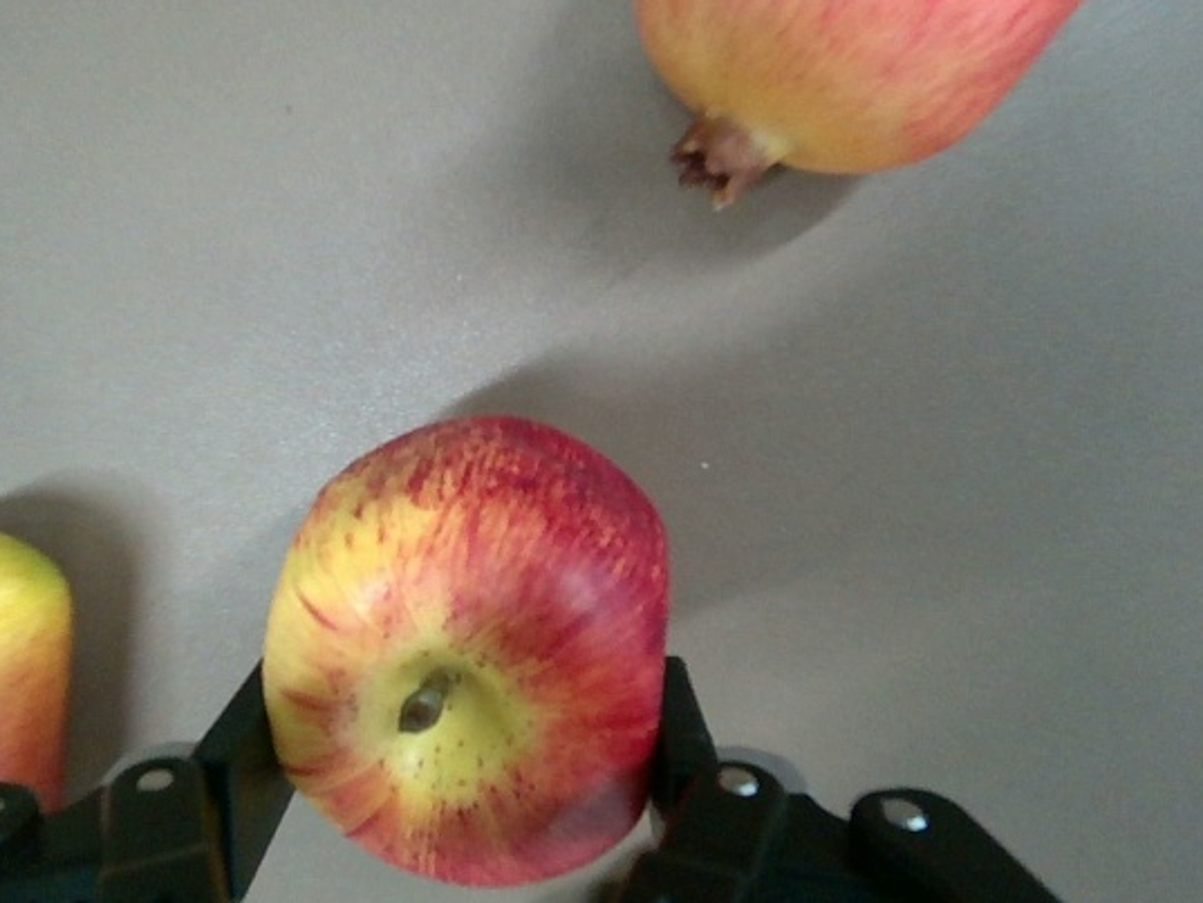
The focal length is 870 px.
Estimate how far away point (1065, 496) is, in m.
0.201
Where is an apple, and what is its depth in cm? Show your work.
Position in the image: (464, 644)
Endpoints: (439, 879), (490, 418)
Span in pixels = √((490 - 439)² + (879 - 418)²) = 464 px
Actual span ≈ 7.0 cm
Depth = focal length · actual span / span in pixels = 870 · 7.0 / 464 = 13.1 cm
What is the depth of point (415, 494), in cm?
12.7
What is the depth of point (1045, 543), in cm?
20.2
